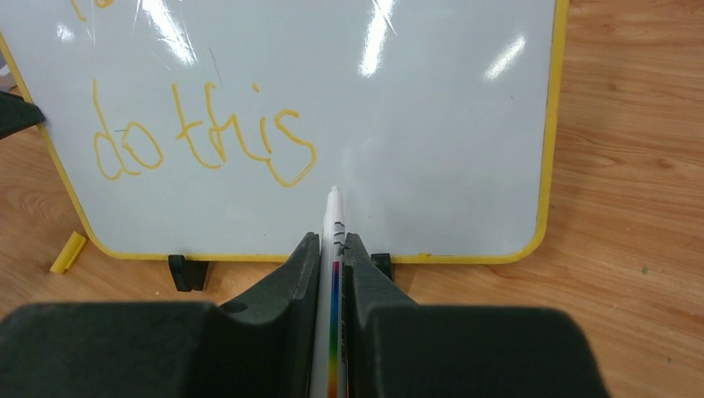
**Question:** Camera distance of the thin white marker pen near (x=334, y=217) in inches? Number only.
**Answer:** 6.3

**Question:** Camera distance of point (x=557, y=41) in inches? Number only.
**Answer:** 6.9

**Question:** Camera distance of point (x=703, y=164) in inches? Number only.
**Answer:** 10.1

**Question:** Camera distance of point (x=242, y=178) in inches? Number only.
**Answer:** 9.6

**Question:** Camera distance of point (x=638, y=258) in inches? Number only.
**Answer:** 9.2

